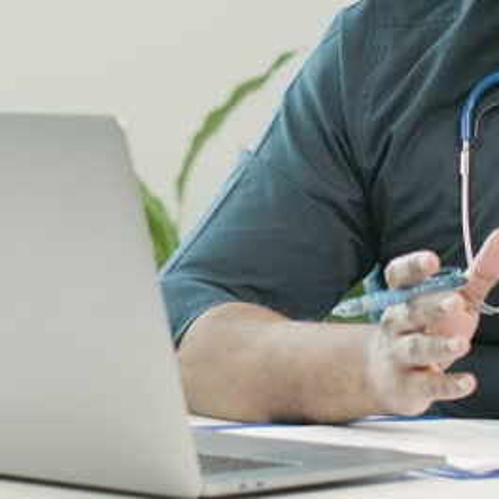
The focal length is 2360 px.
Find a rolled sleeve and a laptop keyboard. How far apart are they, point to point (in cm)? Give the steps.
Rolled sleeve: pixel (282, 214), depth ≈ 203.2 cm
Laptop keyboard: pixel (231, 464), depth ≈ 144.2 cm
Gap in the image plane ≈ 16.2 cm
Depth gap = 203.2 - 144.2 = 59.0 cm
Total distance = sqrt(gap in the image plane^2 + depth gap^2) = sqrt(16.2^2 + 59.0^2) = 61.2 cm
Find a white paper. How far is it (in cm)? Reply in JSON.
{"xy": [469, 439], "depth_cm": 166.6}
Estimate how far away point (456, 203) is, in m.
2.022
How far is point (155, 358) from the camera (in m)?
1.303
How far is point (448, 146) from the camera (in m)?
2.025
